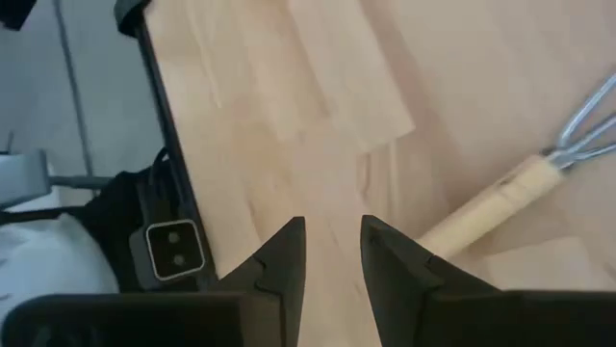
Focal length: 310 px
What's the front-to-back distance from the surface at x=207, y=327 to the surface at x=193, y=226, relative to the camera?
0.229 m.
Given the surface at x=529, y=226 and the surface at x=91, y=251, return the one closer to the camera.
The surface at x=529, y=226.
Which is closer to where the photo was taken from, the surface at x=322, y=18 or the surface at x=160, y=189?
The surface at x=322, y=18.
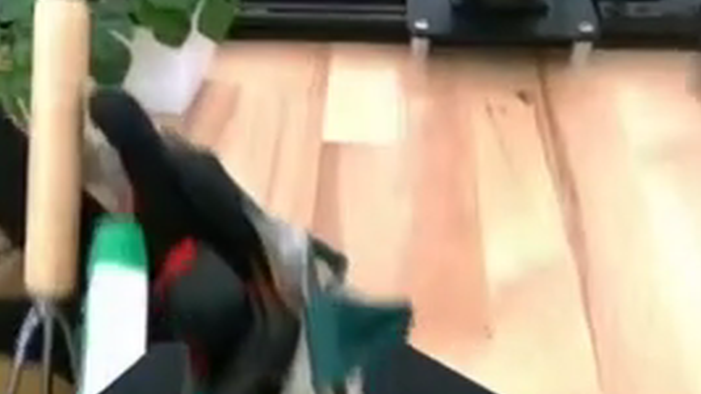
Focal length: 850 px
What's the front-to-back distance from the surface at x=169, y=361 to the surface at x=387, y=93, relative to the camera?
0.483 m.
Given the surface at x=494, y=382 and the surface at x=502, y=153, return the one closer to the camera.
The surface at x=494, y=382.
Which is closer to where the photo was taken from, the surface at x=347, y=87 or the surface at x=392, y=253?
The surface at x=392, y=253.
